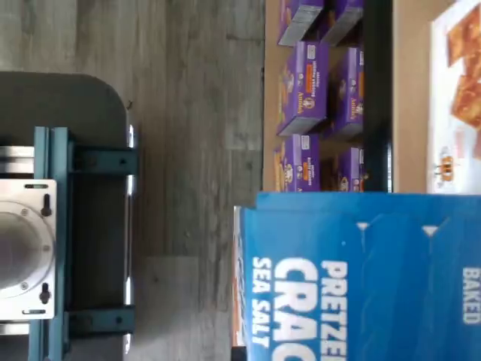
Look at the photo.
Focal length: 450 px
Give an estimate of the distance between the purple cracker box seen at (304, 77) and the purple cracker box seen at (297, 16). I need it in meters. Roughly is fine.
Measured in 3D, the distance from the purple cracker box seen at (304, 77) to the purple cracker box seen at (297, 16) is 0.15 m.
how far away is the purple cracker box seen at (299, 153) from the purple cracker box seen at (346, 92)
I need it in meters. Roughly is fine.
The actual distance between the purple cracker box seen at (346, 92) and the purple cracker box seen at (299, 153) is close to 0.15 m.
